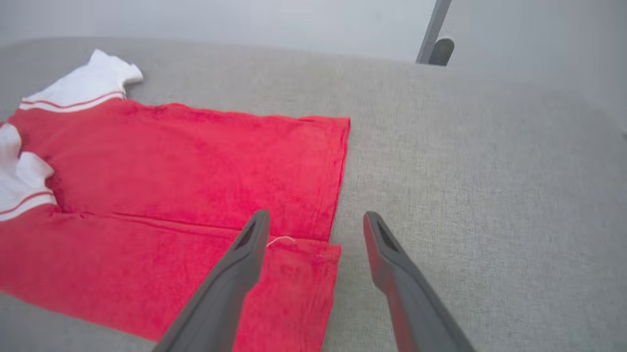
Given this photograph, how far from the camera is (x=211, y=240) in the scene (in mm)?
208

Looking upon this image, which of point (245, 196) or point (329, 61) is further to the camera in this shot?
point (329, 61)

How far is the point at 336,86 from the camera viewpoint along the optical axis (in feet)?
1.007

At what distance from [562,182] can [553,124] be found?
8.6 centimetres

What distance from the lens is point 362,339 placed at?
0.180m

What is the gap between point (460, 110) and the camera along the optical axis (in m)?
0.285

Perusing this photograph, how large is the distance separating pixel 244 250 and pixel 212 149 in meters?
0.195

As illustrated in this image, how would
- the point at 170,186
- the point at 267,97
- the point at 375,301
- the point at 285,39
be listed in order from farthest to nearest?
the point at 285,39, the point at 267,97, the point at 170,186, the point at 375,301

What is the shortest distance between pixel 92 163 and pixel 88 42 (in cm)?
30.3

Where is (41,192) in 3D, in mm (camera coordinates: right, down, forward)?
(-262, 17, 223)

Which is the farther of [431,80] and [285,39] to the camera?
[285,39]

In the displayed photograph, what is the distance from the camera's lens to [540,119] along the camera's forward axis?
0.928 feet

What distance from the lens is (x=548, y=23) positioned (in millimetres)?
461

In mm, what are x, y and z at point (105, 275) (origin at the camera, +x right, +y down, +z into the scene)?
(-175, 85, 200)

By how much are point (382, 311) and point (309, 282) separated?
0.061 m

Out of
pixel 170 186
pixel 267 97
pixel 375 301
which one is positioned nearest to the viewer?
pixel 375 301

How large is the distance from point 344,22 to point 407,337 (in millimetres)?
570

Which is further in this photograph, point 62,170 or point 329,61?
point 329,61

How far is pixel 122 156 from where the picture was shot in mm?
257

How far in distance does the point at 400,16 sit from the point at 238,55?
331 mm

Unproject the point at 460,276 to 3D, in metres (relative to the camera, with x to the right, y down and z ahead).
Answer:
(0.120, 0.083, 0.195)

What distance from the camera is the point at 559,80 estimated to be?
21.48 inches

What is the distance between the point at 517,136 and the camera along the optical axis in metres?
0.268
